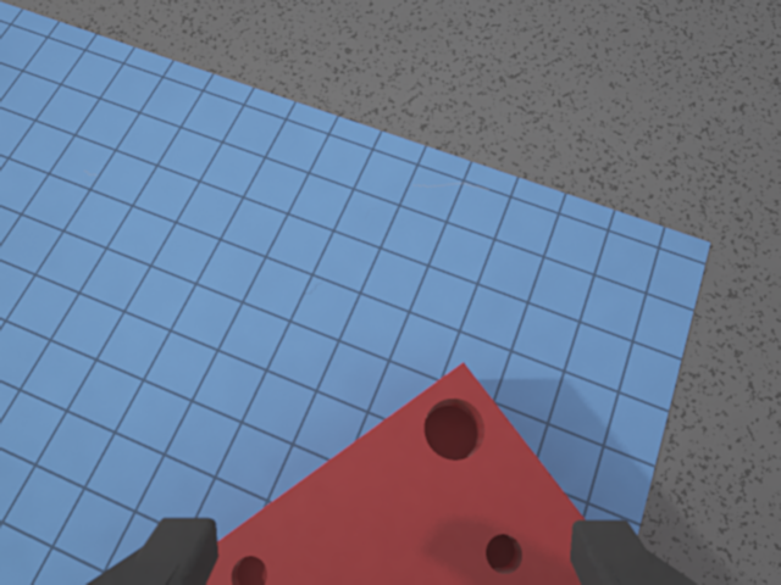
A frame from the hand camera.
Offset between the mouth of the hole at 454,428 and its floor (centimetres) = 1.7
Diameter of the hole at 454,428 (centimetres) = 1.7
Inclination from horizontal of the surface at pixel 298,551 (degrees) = 0
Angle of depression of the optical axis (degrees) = 71
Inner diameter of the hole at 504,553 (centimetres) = 1.0
